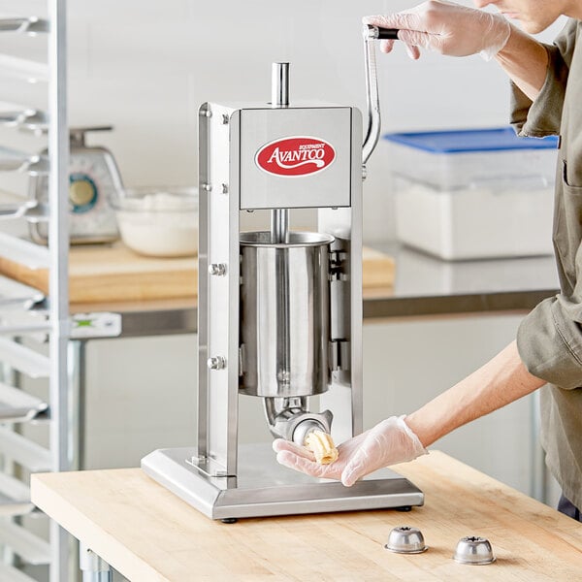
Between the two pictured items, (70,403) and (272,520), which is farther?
(70,403)

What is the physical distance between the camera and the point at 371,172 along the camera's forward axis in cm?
589

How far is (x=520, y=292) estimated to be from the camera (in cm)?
538

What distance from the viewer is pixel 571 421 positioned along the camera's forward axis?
10.0 feet

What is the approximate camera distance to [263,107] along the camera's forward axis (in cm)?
283

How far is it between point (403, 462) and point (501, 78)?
3180 mm

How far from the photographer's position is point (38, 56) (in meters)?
5.32

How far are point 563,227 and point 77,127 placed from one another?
242cm

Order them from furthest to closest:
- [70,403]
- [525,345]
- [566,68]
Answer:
[70,403], [566,68], [525,345]

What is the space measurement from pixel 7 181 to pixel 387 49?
8.16 ft

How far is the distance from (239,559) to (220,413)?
41cm

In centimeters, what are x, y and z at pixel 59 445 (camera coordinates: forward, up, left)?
(480, -33, 49)

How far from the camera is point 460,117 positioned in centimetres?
604

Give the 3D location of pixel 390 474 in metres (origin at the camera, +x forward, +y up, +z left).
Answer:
(2.97, -0.24, -0.13)

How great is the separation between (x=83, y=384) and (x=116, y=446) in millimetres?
741

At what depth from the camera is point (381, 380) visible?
615 cm

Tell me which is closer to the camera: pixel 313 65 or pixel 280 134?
pixel 280 134

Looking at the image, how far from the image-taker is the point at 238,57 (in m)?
5.57

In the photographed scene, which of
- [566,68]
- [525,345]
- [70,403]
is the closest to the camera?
[525,345]

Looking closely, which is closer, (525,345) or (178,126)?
(525,345)

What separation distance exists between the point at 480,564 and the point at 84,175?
2784 mm

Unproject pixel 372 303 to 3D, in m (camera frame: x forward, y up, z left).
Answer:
(5.16, -0.03, -0.19)

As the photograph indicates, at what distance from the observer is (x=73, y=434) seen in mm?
4884
